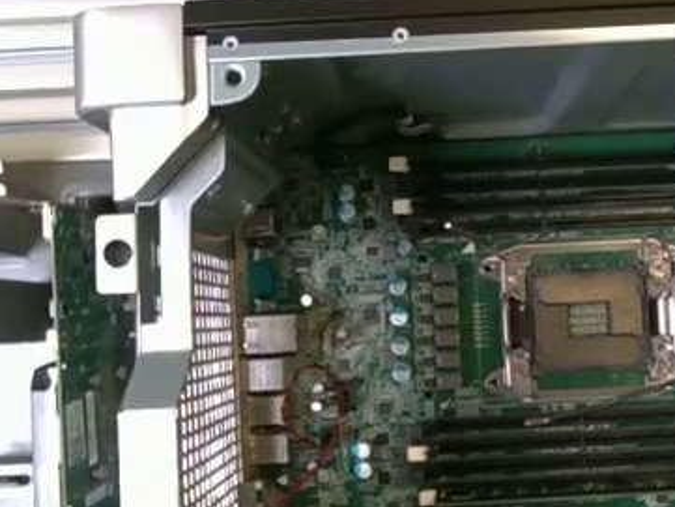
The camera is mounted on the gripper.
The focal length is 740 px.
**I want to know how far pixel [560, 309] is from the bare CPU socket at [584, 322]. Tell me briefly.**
13 mm

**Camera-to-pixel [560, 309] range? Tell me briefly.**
347 mm or so.

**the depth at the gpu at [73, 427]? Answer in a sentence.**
Its depth is about 317 mm.

